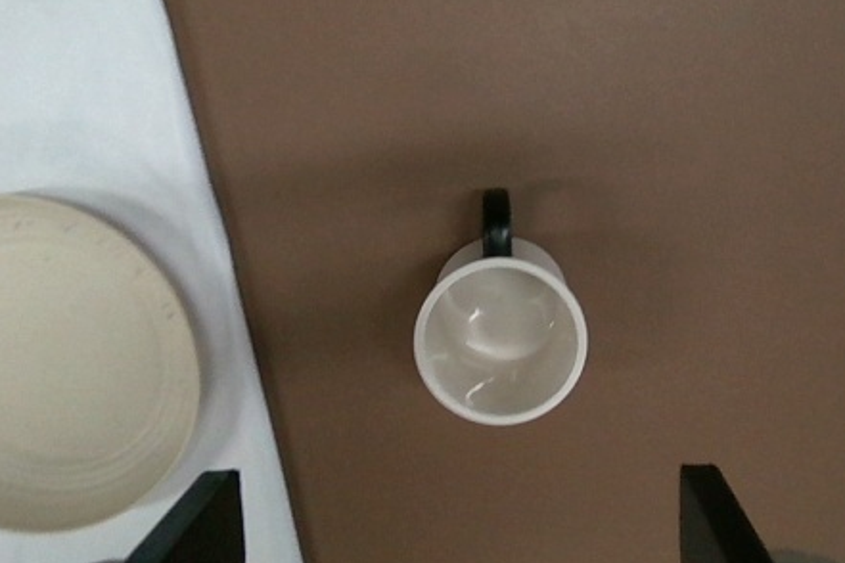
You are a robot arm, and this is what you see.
the beige plate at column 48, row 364 left-right offset relative to the gripper: 29 cm to the left.
tool tip to the mug: 33 cm.
fingertip-to-dark handle displacement: 0 cm to the right, 1 cm up, 27 cm forward.
the beige plate offset from the jaw tips along pointing direction: 32 cm.
